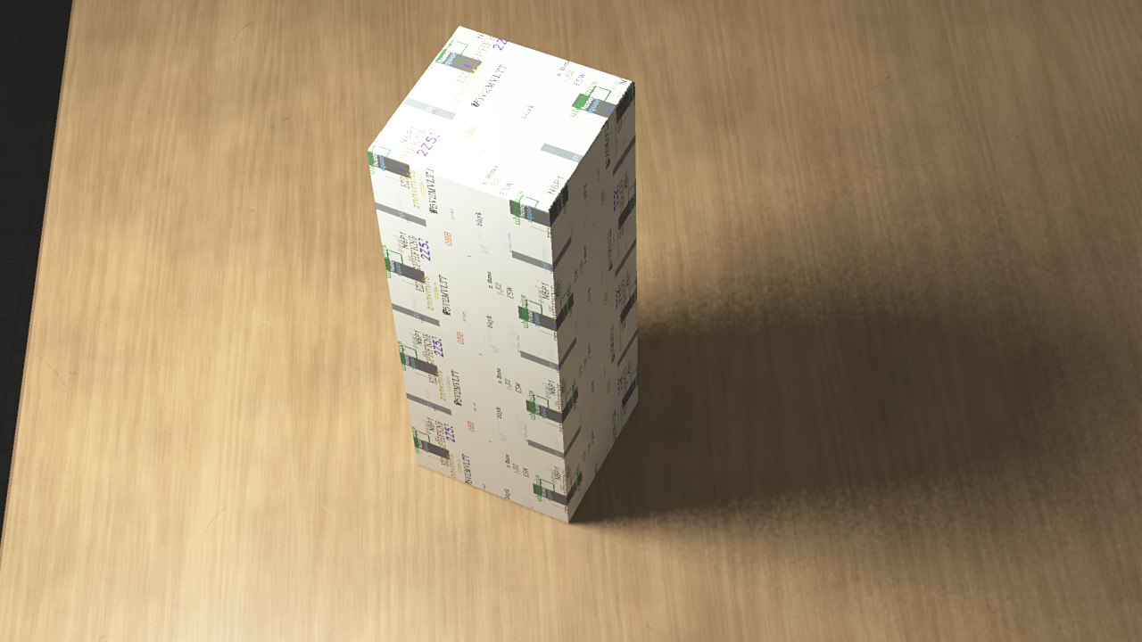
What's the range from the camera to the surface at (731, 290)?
About 896 millimetres
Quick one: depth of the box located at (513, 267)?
About 705 millimetres
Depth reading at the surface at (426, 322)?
About 758 millimetres
